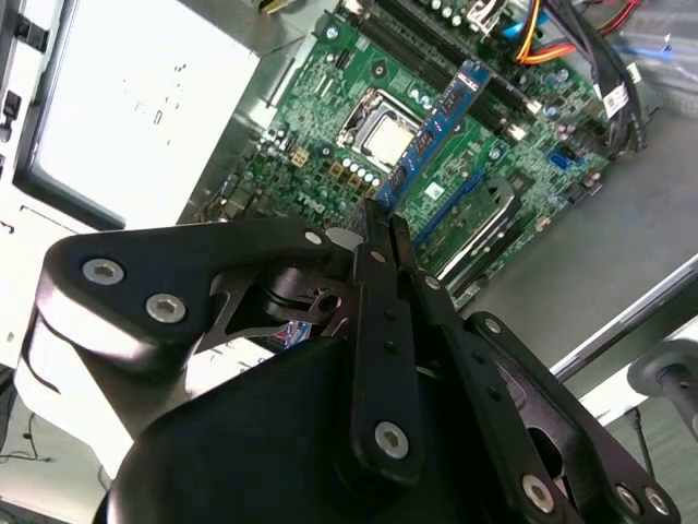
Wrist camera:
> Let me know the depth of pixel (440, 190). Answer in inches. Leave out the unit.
14.5
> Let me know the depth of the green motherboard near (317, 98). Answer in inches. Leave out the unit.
13.2
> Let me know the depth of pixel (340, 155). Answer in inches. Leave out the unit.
14.1
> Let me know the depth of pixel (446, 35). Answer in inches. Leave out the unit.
11.7
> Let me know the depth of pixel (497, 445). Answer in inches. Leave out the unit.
2.9
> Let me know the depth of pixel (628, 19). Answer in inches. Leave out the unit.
9.8
